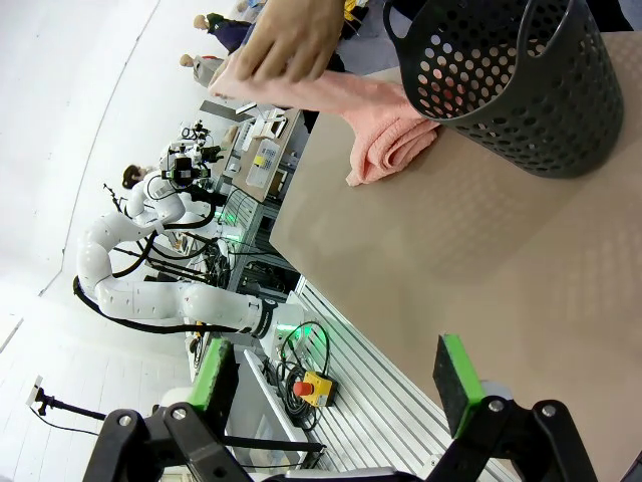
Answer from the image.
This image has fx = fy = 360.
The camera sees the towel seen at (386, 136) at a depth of 24.8 in.
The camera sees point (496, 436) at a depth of 3.2 in.
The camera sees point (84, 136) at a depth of 115.2 in.
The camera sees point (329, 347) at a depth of 39.4 in.
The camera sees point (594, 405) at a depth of 10.9 in.
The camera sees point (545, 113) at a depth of 10.8 in.
